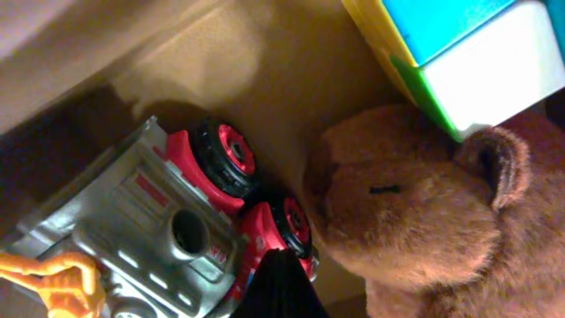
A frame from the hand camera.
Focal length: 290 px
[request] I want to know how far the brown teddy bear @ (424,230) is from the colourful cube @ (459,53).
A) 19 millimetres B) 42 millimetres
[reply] B) 42 millimetres
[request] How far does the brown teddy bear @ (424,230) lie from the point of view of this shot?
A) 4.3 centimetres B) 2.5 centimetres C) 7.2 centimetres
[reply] C) 7.2 centimetres
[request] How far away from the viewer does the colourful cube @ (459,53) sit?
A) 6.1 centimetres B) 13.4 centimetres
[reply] A) 6.1 centimetres
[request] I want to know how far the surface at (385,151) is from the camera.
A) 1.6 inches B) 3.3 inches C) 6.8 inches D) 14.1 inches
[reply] B) 3.3 inches
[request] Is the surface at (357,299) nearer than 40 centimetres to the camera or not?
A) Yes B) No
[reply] A) Yes
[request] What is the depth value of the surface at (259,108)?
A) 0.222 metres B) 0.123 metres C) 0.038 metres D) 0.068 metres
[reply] B) 0.123 metres
